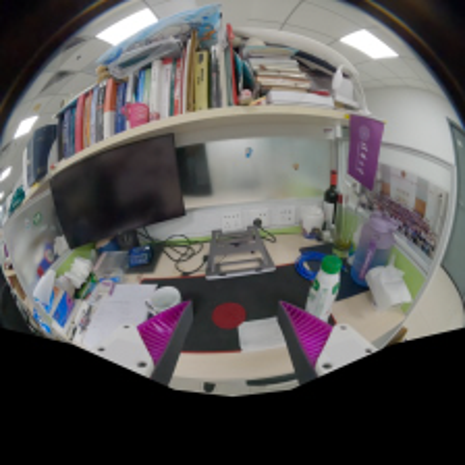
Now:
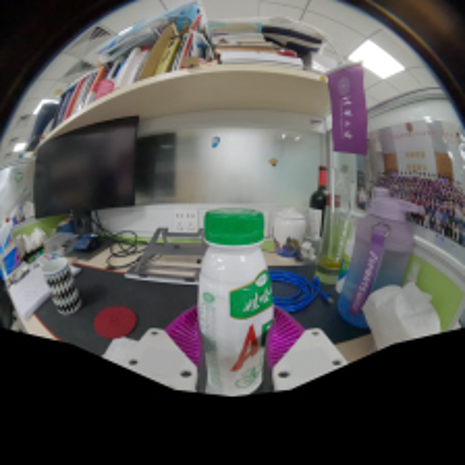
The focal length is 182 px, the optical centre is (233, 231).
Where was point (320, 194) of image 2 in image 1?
[332, 191]
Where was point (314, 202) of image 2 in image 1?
[328, 197]
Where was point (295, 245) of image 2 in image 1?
[317, 232]
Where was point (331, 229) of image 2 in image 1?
[343, 223]
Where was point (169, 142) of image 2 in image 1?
[205, 154]
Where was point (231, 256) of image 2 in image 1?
[334, 276]
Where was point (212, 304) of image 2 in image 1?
[327, 291]
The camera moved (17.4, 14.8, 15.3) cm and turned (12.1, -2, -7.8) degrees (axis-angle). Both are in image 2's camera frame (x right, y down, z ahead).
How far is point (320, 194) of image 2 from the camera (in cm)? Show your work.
Same point in image 1: (332, 191)
Lens distortion: too large to triangulate
Depth ~ 50.2 cm
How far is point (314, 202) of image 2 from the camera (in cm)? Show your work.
Same point in image 1: (328, 197)
Lens distortion: too large to triangulate
Depth ~ 51.2 cm
